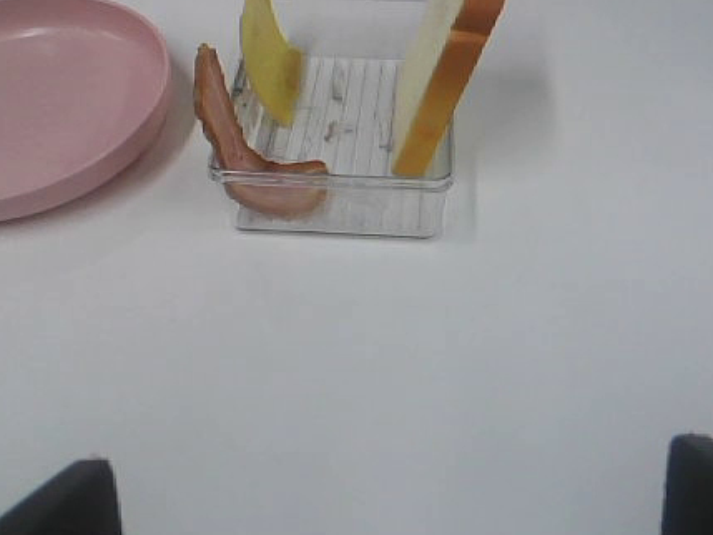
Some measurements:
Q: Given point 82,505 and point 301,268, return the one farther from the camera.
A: point 301,268
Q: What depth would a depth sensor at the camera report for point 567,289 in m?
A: 0.447
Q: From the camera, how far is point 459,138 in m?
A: 0.531
